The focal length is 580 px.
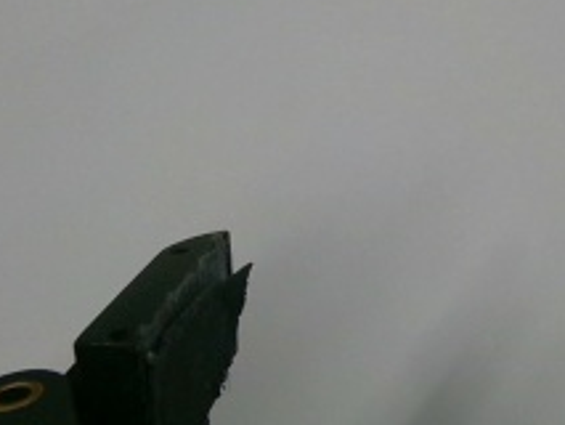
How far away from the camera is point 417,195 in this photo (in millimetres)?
208

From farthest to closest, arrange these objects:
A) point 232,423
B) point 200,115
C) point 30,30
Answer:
point 30,30
point 200,115
point 232,423

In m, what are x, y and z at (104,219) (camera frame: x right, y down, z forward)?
(-0.061, 0.003, 0.215)

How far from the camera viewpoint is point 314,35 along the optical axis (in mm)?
266

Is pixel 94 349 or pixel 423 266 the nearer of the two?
pixel 94 349

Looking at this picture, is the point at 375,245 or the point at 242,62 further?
the point at 242,62

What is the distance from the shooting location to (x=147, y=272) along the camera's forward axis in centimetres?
8.9

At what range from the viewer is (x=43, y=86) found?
0.850ft

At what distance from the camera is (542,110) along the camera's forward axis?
22.8 centimetres

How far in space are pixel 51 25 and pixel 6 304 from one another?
0.143 metres

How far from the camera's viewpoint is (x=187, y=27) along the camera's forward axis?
276 millimetres

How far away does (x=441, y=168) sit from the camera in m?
0.215

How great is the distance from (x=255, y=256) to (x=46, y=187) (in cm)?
8.4

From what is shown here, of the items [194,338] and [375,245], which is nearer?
[194,338]

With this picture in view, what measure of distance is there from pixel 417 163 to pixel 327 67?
65mm

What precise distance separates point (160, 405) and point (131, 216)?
0.149m

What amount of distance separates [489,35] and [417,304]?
143mm

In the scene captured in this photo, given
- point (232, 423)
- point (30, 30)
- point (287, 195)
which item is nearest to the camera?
point (232, 423)

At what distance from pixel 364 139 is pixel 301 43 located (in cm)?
6.4

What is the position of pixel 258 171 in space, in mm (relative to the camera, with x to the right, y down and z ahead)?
(-8, -15, 222)

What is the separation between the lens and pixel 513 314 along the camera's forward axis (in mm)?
177

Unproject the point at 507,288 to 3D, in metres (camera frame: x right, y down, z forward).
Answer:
(0.075, 0.025, 0.183)

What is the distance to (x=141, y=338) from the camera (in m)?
0.071
